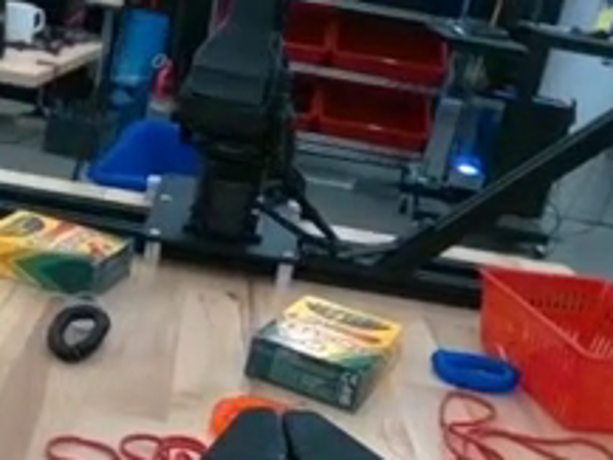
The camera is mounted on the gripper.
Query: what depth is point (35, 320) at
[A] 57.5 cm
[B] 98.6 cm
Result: A
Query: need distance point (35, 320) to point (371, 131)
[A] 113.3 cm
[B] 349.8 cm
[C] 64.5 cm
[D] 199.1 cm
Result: B
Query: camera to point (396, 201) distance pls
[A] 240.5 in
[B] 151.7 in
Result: B
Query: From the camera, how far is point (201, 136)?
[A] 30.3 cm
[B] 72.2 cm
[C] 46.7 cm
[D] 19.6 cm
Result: B
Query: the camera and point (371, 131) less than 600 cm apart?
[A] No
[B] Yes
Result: B
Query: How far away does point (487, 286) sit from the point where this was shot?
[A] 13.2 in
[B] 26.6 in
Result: B
